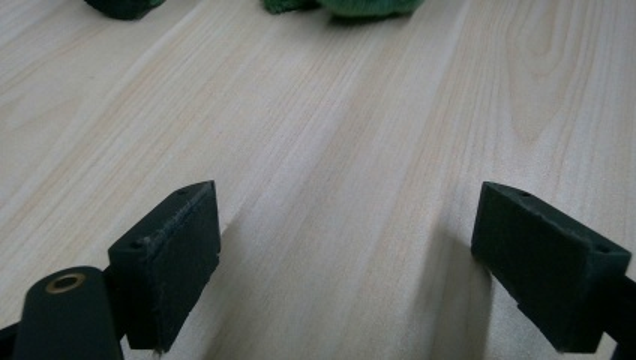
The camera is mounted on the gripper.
<question>Can you measure point (315, 179) to point (453, 68)? Answer in inches.</question>
<answer>about 3.2 in</answer>
<question>Can you measure point (129, 150) to point (477, 234)? Answer in inches.</question>
<answer>about 4.8 in</answer>
<question>Can you measure point (293, 288) to point (215, 200)? Answer in inches.</question>
<answer>about 1.4 in</answer>
<question>Would you say point (129, 150) sits under 7 in away from the camera? Return a boolean.</question>
<answer>true</answer>
<question>Say whether point (315, 179) sits closer to the lens than point (215, 200) does. Return a boolean.</question>
<answer>false</answer>
<question>Let me know the depth of point (293, 288). Answer in inches.</question>
<answer>about 3.8 in</answer>
<question>Which is further off, point (477, 234) or point (77, 309)?</question>
<answer>point (477, 234)</answer>
<question>Determine whether point (453, 68) is positioned at a distance of less than 10 in from the camera. Return a boolean.</question>
<answer>true</answer>
